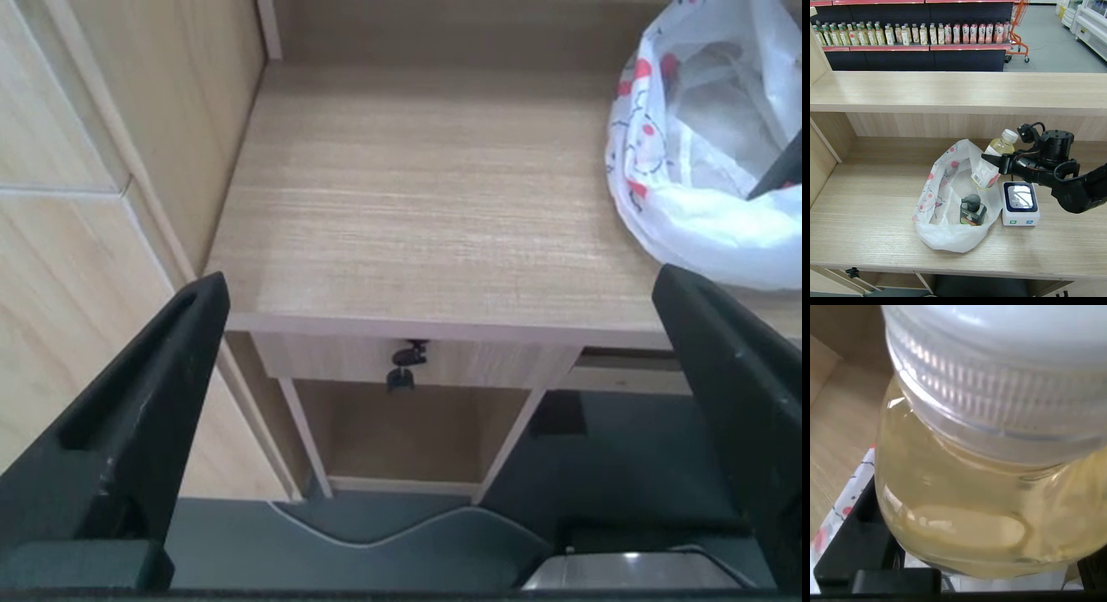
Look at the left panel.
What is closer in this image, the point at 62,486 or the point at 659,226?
the point at 62,486

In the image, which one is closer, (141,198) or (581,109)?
(141,198)

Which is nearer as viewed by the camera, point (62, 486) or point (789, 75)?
point (62, 486)

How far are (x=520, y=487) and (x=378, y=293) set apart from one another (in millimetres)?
777

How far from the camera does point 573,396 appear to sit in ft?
3.886

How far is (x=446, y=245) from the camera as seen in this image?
46.9cm

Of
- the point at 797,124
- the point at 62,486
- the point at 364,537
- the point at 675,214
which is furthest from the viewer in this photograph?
the point at 364,537

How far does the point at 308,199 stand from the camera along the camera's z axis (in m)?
0.493

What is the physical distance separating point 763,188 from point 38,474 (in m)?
0.552

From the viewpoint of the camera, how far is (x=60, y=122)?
295mm

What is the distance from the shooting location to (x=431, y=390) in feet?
3.446

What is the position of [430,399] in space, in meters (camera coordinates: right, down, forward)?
(0.057, 0.187, 1.047)

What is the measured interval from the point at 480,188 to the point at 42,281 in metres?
0.371

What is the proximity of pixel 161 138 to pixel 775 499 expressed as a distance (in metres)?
0.385

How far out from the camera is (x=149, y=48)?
347mm

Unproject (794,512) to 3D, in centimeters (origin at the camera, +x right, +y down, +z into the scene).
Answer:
(5.9, 3.2, 8.4)

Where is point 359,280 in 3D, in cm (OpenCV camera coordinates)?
(-3.2, -1.6, 44.6)

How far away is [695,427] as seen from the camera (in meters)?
1.163

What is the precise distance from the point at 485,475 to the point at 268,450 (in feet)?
1.170

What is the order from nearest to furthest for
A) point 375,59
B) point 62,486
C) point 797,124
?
point 62,486 < point 797,124 < point 375,59

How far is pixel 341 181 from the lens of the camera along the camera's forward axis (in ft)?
1.665

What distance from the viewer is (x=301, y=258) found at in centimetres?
45.6

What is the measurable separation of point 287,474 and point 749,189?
0.737 m
